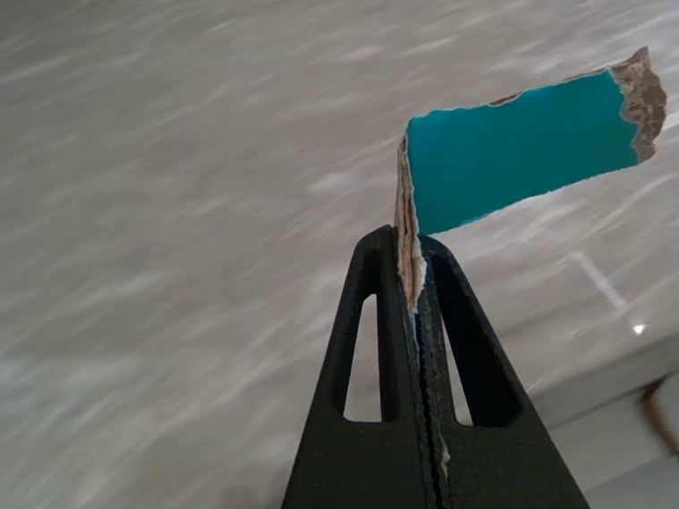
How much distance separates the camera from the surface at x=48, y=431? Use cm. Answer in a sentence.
Measured from the camera, the surface at x=48, y=431 is 20.9 cm away.
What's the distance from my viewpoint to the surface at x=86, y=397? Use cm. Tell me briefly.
The surface at x=86, y=397 is at a depth of 21.6 cm.
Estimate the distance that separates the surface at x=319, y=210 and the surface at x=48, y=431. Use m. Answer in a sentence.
In the real scene, the surface at x=319, y=210 and the surface at x=48, y=431 are separated by 0.139 m, point to point.
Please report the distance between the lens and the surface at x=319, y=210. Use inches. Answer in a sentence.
The range from the camera to the surface at x=319, y=210 is 10.3 in.
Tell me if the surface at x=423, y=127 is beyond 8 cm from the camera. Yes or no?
Yes.
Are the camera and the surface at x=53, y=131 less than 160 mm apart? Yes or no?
No.
